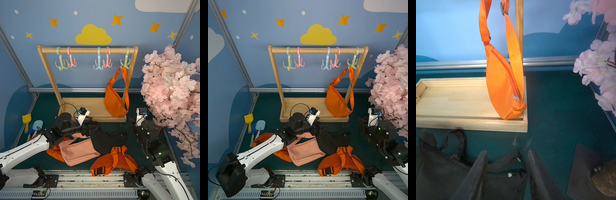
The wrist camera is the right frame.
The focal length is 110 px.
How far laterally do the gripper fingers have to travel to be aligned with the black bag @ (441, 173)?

Maybe 18.2 cm left.

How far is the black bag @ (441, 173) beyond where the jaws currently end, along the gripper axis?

That'd be 12.6 cm.

